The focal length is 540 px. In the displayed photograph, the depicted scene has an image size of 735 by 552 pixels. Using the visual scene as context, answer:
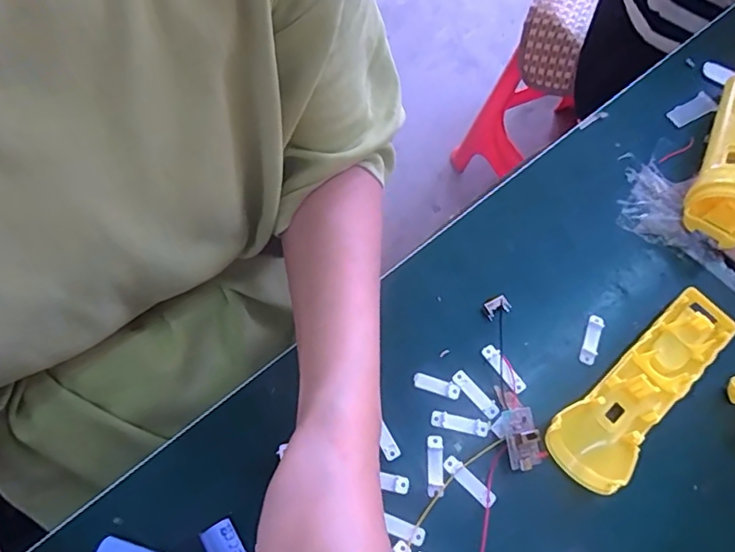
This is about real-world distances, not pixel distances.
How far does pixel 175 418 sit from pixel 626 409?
1.045 ft

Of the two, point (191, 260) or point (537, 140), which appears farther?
point (537, 140)

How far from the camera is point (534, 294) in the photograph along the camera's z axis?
40.2 cm

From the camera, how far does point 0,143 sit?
0.207m

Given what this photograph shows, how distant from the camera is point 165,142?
261mm

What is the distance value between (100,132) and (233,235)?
12.0cm

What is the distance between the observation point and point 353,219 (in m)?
0.344

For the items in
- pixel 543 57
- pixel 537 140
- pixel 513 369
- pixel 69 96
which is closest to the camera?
pixel 69 96

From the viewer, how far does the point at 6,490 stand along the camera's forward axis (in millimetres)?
399

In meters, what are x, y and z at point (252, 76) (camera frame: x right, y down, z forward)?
(-0.057, -0.099, 0.270)

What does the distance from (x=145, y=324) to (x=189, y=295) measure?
0.037 m

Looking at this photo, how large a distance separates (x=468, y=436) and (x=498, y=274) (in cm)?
12.2

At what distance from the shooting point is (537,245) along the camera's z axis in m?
0.426

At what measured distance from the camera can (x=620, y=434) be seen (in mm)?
354

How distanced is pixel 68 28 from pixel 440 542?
319mm

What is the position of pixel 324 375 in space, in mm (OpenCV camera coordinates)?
(-21, 48, 262)

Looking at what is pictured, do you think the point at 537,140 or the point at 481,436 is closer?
the point at 481,436

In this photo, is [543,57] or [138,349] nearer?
[138,349]

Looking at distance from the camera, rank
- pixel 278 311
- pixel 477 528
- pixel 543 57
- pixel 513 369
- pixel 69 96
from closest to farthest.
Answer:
pixel 69 96, pixel 477 528, pixel 513 369, pixel 278 311, pixel 543 57

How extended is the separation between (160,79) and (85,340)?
169 millimetres

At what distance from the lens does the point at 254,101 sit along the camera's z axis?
28.4cm

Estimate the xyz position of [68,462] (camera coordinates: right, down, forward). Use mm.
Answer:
(-213, 132, 387)

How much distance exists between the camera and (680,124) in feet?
1.557
